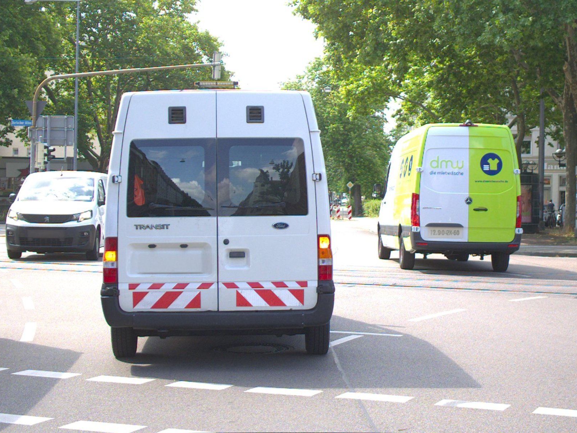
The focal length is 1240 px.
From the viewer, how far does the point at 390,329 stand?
1307 cm

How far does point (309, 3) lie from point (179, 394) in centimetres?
3567

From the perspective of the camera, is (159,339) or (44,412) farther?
(159,339)

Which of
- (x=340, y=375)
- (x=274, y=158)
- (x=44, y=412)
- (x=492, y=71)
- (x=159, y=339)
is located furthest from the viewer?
(x=492, y=71)

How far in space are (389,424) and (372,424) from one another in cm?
12

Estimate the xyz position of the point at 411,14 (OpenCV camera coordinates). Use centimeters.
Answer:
(428, -700, 4308)

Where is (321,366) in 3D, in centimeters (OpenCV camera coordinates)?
(27, 126, 1045)

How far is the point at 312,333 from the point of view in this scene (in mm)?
10678

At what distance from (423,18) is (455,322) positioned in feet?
99.2

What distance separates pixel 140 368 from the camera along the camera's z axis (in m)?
10.3

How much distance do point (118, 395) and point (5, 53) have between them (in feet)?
167

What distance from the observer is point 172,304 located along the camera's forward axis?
1004cm

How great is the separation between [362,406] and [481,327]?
200 inches

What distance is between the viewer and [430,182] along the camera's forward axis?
21134mm

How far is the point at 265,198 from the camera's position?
1269 cm

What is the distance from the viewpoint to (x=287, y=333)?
10594 mm

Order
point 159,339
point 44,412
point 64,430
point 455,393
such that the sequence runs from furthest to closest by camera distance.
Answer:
point 159,339, point 455,393, point 44,412, point 64,430

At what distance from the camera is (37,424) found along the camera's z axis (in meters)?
7.99

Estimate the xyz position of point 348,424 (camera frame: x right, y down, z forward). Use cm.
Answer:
(38, 132, 792)

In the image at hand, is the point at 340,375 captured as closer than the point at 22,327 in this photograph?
Yes

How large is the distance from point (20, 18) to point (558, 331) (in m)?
51.0

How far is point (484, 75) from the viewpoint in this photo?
58076 mm

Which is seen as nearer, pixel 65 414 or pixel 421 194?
pixel 65 414
